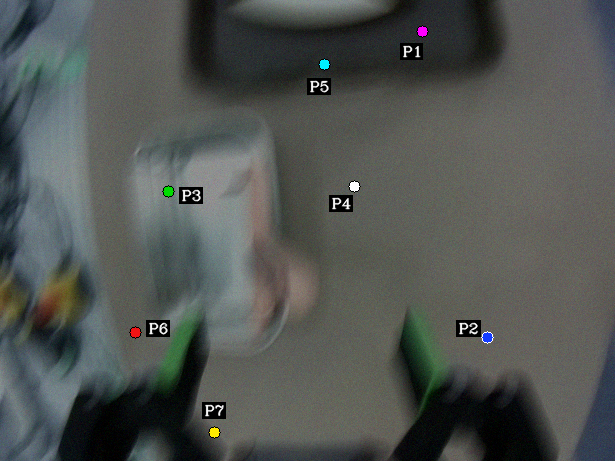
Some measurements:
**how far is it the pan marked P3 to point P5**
I'd say 7.5 inches.

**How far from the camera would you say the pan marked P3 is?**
It's roughly 12.8 inches from the lens.

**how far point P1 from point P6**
It comes to 17.4 inches.

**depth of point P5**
The camera is 11.3 inches from point P5.

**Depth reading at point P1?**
Depth: 10.5 inches.

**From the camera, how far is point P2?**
The depth is 11.8 inches.

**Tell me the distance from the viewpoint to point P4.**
About 11.9 inches.

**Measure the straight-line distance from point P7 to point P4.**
The distance is about 13.1 inches.

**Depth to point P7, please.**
Around 14.7 inches.

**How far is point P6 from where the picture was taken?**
Estimated at 14.5 inches.

